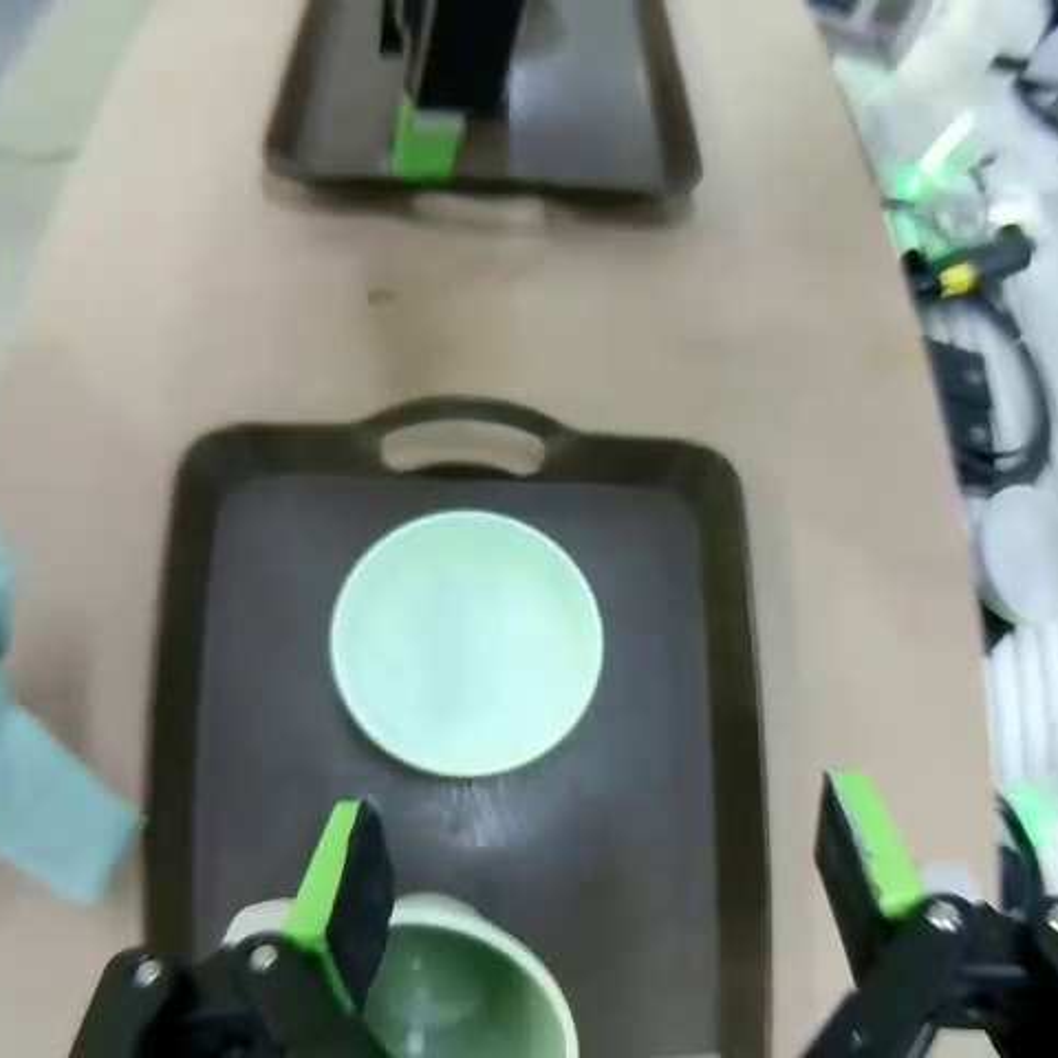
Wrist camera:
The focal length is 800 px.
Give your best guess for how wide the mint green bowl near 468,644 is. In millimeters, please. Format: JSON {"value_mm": 114}
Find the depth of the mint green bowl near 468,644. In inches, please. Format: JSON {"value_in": 13.2}
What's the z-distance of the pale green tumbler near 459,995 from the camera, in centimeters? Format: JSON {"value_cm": 32.6}
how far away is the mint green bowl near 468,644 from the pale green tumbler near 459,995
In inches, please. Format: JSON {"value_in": 6.5}
